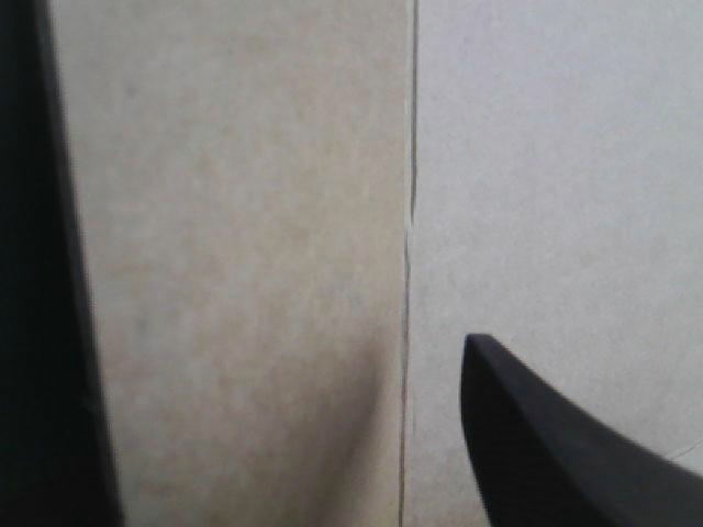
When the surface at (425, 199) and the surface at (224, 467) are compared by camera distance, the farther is the surface at (425, 199).
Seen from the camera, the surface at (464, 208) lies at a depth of 156 millimeters.
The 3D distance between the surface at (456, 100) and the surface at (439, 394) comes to 87 millimeters.
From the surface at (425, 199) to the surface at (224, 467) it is 97 millimeters.
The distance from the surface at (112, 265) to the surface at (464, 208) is 118 millimeters.
